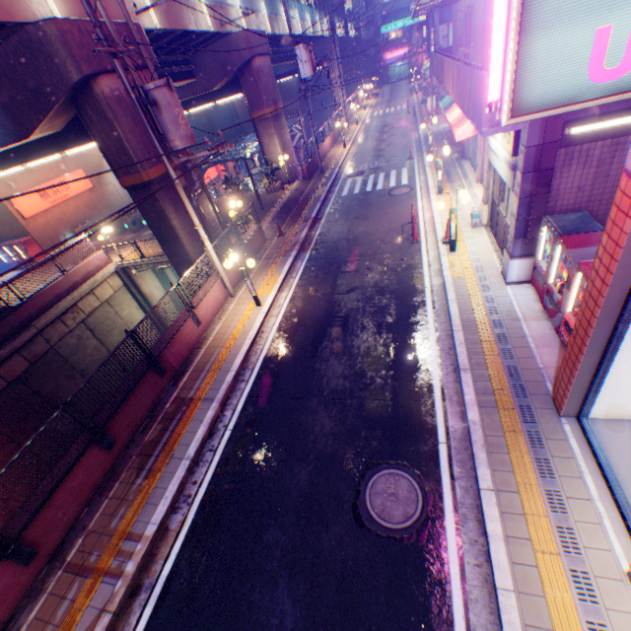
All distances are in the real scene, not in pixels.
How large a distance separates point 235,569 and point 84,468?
4.26 m

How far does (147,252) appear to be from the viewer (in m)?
19.9

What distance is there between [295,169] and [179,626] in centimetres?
2681

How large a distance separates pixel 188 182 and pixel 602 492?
1561 cm

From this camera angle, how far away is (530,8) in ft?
7.36

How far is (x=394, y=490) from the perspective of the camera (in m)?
6.12

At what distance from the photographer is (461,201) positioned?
10.1 m

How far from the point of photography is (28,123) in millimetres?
10469

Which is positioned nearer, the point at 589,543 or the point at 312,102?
the point at 589,543

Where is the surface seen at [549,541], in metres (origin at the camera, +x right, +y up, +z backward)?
(3.58, -3.46, -4.83)

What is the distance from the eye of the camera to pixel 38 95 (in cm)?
979

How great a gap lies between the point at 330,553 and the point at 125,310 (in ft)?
65.7

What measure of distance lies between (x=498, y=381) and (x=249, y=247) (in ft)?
38.5

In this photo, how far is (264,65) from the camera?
2130cm

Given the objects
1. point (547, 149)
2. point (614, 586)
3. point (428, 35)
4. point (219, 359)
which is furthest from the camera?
point (428, 35)

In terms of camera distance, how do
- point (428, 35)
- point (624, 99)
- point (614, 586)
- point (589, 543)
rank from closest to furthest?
point (624, 99), point (614, 586), point (589, 543), point (428, 35)

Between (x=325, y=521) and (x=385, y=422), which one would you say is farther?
(x=385, y=422)

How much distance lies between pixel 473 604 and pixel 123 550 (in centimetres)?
641

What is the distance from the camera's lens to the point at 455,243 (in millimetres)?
11391

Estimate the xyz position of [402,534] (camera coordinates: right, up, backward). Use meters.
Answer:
(1.53, -3.85, -5.54)

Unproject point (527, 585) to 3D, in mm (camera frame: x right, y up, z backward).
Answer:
(3049, -3869, -4527)

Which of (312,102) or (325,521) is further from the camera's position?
(312,102)

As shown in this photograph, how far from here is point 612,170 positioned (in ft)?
24.0
